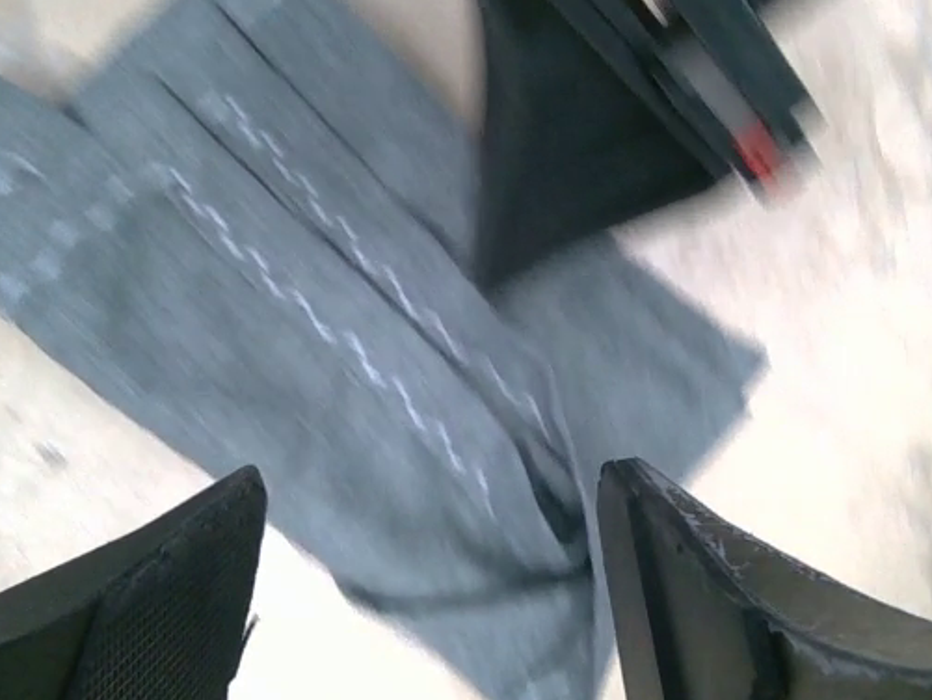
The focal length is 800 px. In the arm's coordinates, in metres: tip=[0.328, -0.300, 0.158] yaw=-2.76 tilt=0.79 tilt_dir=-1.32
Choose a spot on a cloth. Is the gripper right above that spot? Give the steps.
Cloth: at (209, 224)
Where the gripper would land: (408, 395)
Offset right in the picture ≈ -0.067 m
Offset up in the picture ≈ 0.058 m
Picture right, in the arm's axes = (cos(yaw), sin(yaw)) = (cos(-2.76), sin(-2.76)) = (-0.928, -0.372)
Picture up, in the arm's axes = (-sin(yaw), cos(yaw)) = (0.372, -0.928)
Move = offset right · picture right + offset up · picture up = -0.067 · (-0.928, -0.372) + 0.058 · (0.372, -0.928) = (0.084, -0.029) m
Target = tip + move = (0.328, -0.300) + (0.084, -0.029) = (0.412, -0.329) m
Distance to move = √(0.084² + (-0.029)²) = 0.089 m
Lined up (within 0.02 m)? 0.089 ≥ 0.02, so no
